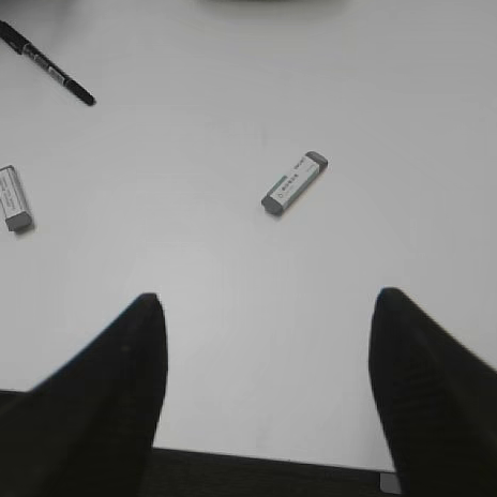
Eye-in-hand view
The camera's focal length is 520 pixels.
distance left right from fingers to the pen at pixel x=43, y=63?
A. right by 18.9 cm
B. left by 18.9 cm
B

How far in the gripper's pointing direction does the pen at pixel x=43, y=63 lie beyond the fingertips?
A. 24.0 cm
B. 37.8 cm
B

